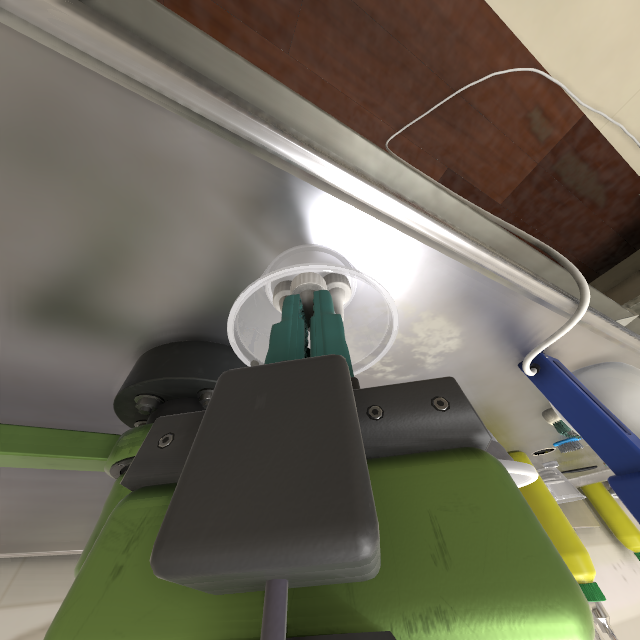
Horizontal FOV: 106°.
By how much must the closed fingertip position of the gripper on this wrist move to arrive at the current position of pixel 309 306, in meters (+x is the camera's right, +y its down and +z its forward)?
(0.000, -0.002, -0.005)

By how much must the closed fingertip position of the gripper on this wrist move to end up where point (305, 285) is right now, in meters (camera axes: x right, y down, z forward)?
(-0.003, -0.016, -0.001)

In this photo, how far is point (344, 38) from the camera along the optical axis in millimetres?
635

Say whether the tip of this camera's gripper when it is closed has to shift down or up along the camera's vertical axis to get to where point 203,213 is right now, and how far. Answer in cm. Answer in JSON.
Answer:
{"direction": "up", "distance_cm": 6.6}

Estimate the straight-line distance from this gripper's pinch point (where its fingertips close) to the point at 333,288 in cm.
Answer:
4.1

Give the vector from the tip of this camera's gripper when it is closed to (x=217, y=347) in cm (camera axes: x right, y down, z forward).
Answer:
(-10.0, 3.5, 8.9)

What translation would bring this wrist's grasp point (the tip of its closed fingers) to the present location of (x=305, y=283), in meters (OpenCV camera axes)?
(-0.003, -0.018, -0.001)

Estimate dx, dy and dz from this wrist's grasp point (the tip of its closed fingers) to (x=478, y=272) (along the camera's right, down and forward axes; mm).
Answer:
(148, -36, 54)

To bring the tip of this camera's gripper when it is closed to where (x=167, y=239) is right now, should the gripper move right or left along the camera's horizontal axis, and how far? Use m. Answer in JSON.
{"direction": "left", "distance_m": 0.105}

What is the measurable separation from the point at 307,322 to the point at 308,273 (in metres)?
0.039

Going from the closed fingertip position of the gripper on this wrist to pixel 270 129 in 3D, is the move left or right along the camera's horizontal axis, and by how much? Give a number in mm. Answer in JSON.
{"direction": "left", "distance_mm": 17}

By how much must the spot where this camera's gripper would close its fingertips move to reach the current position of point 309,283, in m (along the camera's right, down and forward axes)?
(-0.001, -0.018, -0.001)

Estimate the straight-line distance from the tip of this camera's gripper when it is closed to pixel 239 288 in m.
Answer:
0.083

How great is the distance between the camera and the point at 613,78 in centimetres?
72.8

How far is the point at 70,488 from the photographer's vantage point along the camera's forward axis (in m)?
0.350

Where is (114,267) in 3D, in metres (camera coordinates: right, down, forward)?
(-0.160, -0.041, 0.185)

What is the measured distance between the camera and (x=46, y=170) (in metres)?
0.140

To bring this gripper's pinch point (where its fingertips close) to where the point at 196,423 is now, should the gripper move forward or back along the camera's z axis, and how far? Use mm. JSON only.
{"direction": "back", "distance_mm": 86}

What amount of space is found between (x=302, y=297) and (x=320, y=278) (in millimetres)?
20

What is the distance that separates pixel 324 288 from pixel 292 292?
2.2cm
